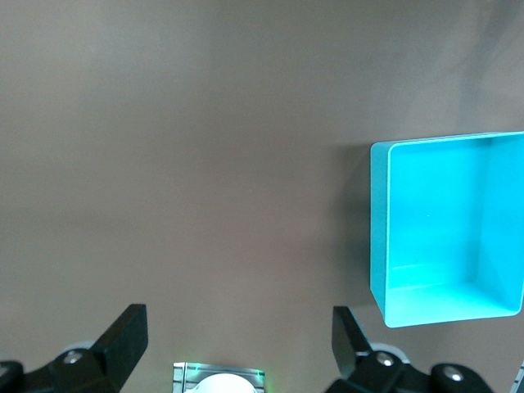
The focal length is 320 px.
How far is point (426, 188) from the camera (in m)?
0.584
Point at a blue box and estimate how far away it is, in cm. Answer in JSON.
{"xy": [448, 192], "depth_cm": 58.8}
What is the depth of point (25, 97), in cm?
52.6
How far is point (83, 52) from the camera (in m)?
0.512
